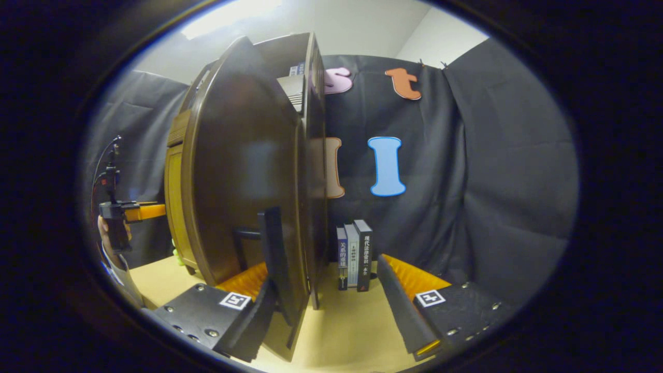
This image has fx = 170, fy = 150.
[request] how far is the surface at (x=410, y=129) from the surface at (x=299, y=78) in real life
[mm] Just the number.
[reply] 590
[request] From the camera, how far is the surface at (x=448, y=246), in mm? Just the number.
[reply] 699
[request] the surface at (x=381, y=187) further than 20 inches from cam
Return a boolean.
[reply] true
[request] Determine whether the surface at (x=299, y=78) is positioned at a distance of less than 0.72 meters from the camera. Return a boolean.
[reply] true
